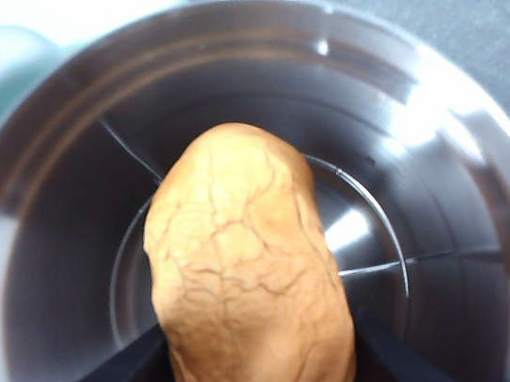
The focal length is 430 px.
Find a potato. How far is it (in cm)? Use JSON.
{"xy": [252, 311], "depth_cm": 9.3}
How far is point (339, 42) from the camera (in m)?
0.112
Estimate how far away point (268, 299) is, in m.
0.094
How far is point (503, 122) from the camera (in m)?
0.103
